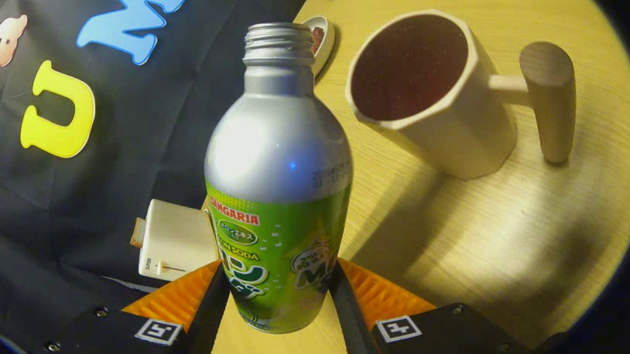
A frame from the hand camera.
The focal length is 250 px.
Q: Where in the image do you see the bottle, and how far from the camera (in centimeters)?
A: (279, 185), 8.3 cm
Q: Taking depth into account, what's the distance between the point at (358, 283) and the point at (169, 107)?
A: Looks like 71.0 cm.
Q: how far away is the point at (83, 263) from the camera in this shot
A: It's 59.0 cm away.
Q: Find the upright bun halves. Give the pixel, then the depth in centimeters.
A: The camera can't see the upright bun halves from here.
